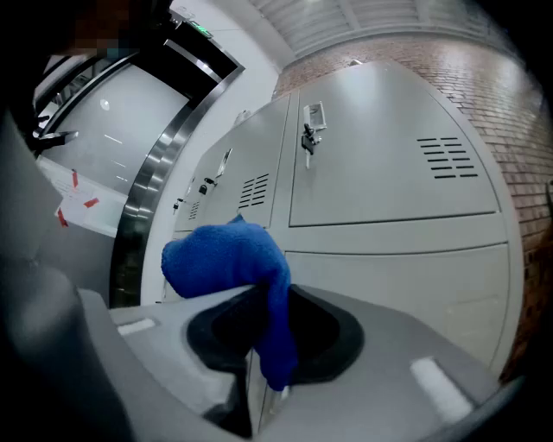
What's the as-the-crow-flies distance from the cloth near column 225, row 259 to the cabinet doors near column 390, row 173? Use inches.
7.2 in
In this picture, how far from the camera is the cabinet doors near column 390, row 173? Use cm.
11.3 cm
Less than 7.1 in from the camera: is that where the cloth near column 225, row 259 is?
Yes
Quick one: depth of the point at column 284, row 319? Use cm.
9.3 cm
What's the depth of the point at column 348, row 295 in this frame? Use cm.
10.5 cm
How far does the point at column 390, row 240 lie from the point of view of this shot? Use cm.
9.9 cm
